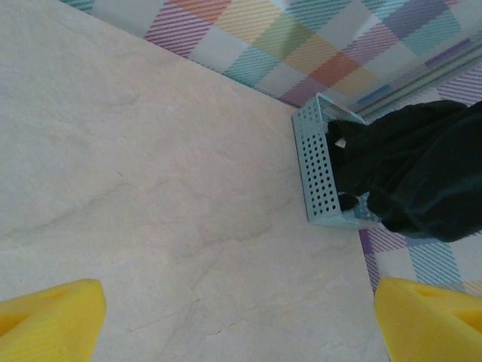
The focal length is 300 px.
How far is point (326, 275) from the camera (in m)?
0.600
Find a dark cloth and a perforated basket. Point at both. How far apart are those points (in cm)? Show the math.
Dark cloth: pixel (416, 158), depth: about 34.8 cm
Perforated basket: pixel (312, 118), depth: about 65.5 cm
Gap across the image: about 12.1 cm
Depth gap = 65.5 - 34.8 = 30.7 cm
Straight-line distance = sqrt(gap across the image^2 + depth gap^2) = sqrt(12.1^2 + 30.7^2) = 33.0 cm
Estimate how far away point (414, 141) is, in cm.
36.4
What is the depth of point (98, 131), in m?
0.394
